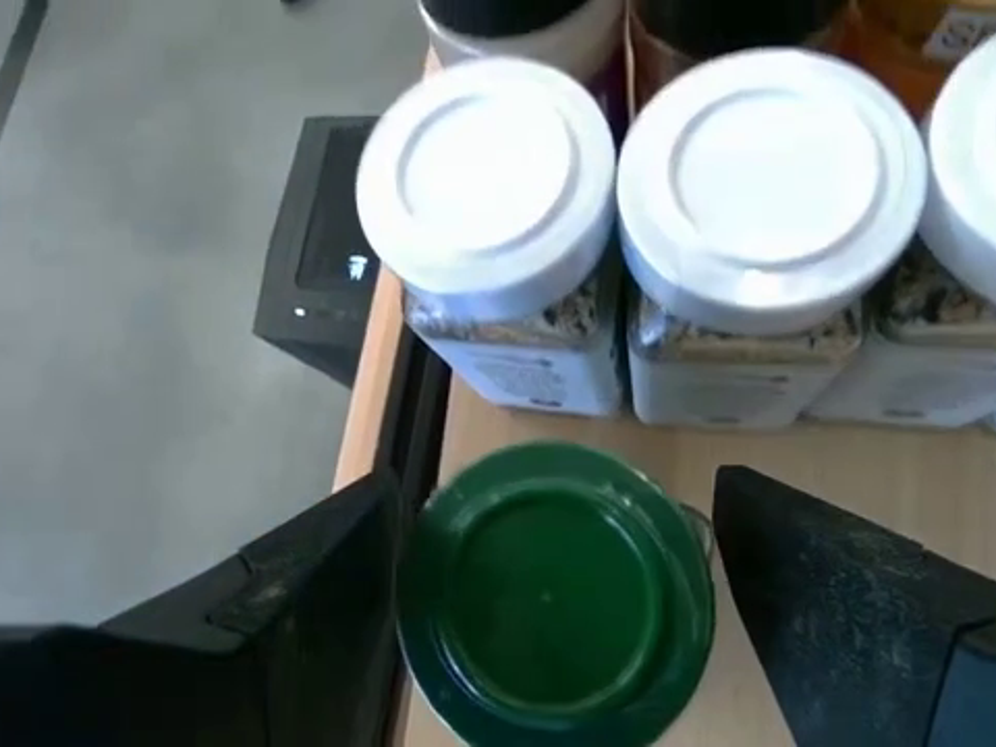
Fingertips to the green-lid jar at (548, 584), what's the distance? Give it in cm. 2.2 cm
